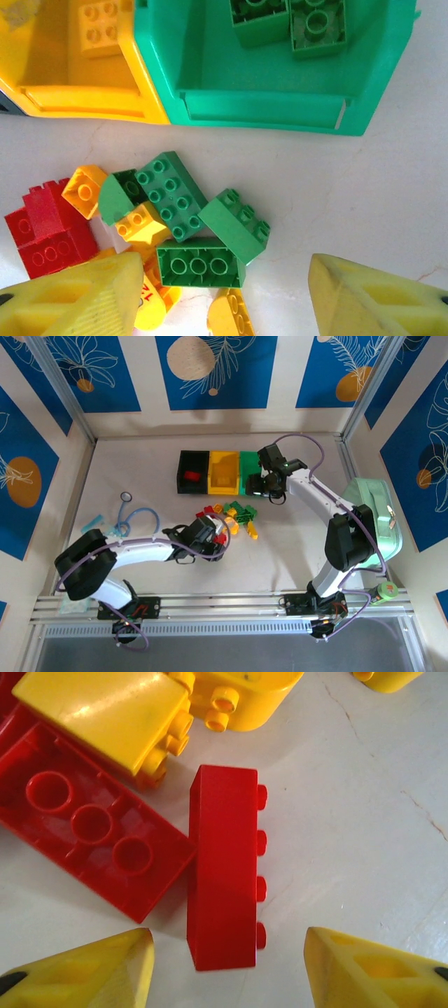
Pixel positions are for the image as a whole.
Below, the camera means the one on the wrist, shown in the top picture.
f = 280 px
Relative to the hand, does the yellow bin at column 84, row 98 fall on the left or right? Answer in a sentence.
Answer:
The side of the gripper that the yellow bin at column 84, row 98 is on is the left.
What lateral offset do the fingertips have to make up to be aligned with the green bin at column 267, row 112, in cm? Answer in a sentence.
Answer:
Relative to the jaws, the side-to-side position of the green bin at column 267, row 112 is 2.4 cm to the right.
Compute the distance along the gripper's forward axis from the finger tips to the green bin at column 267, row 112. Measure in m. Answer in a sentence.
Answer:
Along the gripper's pointing direction, the green bin at column 267, row 112 lies ahead of the fingertips by 0.091 m.
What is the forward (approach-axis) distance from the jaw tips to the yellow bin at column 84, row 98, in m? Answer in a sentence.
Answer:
Depth-wise, along the approach, the yellow bin at column 84, row 98 lies in front of the fingers by 0.119 m.
